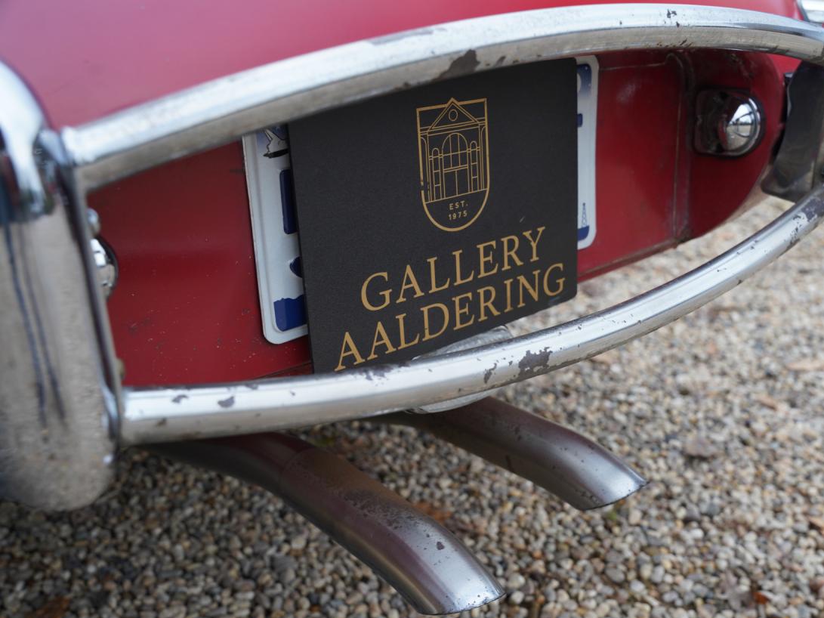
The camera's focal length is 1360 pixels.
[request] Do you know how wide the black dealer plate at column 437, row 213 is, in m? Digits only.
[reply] 0.276
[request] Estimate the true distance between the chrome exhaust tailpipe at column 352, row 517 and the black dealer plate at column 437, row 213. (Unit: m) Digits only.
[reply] 0.250
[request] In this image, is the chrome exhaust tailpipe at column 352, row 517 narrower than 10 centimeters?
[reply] yes
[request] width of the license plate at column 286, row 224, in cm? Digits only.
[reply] 26.2
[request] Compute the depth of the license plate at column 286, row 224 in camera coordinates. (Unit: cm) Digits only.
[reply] 100.3
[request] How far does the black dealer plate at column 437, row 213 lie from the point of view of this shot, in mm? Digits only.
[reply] 1066
